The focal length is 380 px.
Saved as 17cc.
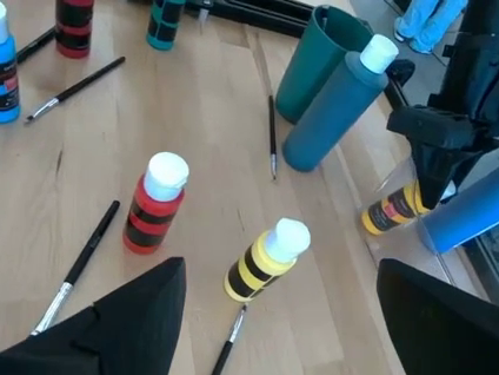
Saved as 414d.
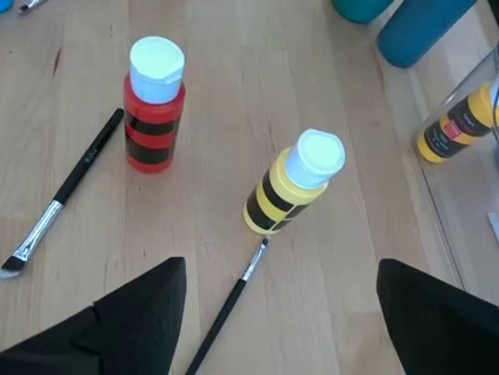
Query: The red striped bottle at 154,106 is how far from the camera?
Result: Close to 21 centimeters.
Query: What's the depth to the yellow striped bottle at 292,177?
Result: Around 21 centimeters.
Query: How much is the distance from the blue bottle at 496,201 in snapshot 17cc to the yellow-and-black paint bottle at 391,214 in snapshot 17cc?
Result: That's roughly 11 centimeters.
